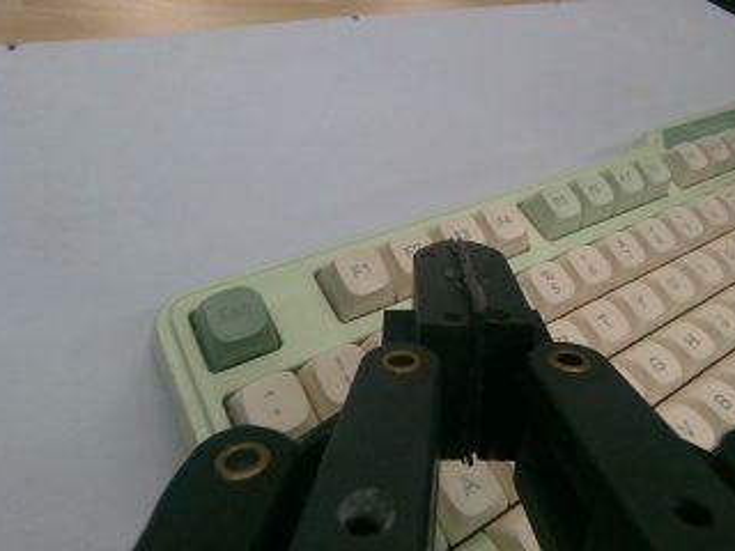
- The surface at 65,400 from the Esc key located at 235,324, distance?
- approximately 0.064m
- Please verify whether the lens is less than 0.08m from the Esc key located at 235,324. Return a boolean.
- false
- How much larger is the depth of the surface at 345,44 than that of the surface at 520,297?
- approximately 0.235m
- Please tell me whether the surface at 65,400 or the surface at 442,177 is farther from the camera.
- the surface at 442,177
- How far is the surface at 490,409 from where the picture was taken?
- approximately 0.078m
